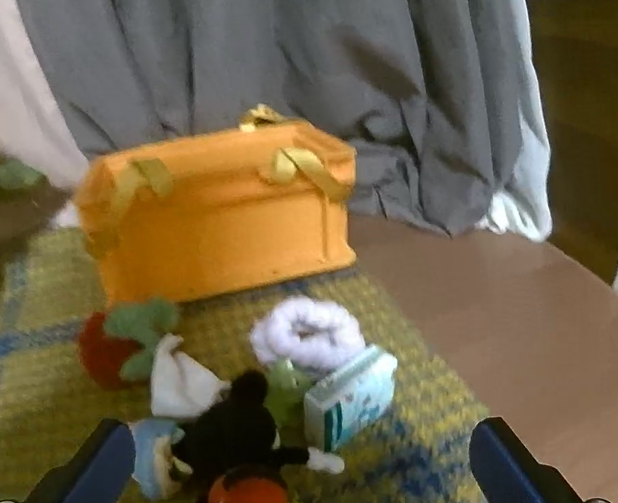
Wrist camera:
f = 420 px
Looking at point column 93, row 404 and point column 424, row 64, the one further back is point column 424, row 64.
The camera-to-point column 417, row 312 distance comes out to 42 centimetres.
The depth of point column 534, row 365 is 34 centimetres.
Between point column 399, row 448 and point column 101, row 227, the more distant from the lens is point column 101, row 227.
